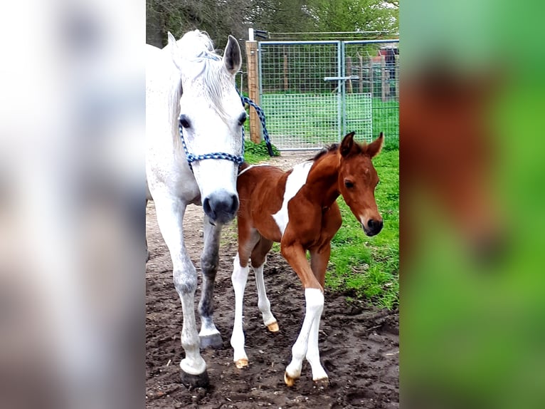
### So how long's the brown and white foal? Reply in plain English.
close to 1.26 meters

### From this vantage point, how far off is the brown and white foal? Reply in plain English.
Around 3.65 meters.

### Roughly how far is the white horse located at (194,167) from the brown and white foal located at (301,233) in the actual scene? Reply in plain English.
0.64 meters

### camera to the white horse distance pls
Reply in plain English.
About 3.41 meters from the camera.

